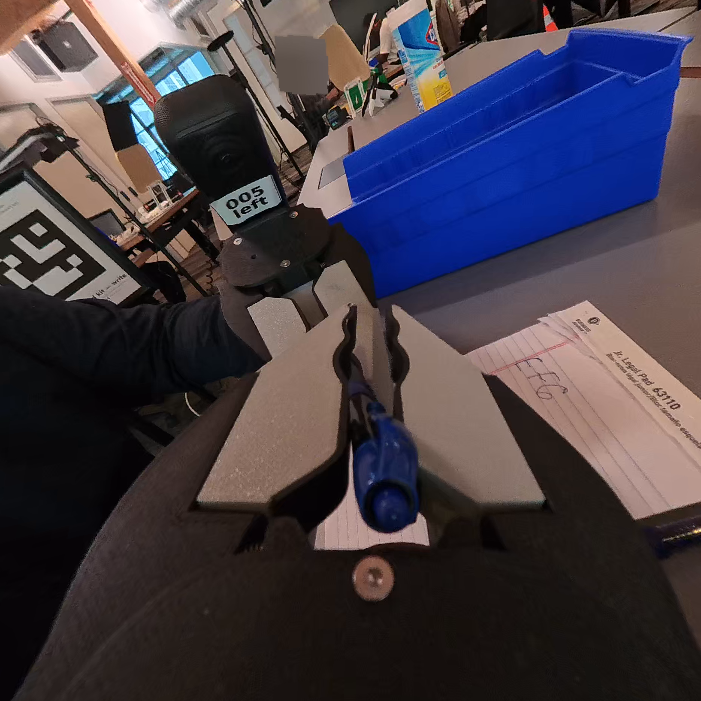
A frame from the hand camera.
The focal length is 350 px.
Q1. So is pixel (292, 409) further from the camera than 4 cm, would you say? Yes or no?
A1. yes

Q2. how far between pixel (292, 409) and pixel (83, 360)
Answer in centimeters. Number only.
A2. 40.5

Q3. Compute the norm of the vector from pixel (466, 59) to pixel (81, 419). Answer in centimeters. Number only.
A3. 152.1

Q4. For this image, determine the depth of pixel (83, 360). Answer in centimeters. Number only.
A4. 38.8

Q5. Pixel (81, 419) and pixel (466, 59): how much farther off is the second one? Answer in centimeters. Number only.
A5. 80.0

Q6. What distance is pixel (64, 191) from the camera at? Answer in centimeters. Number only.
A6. 368.6

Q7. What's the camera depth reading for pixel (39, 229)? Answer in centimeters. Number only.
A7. 71.7

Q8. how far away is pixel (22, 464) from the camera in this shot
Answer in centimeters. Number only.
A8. 31.4

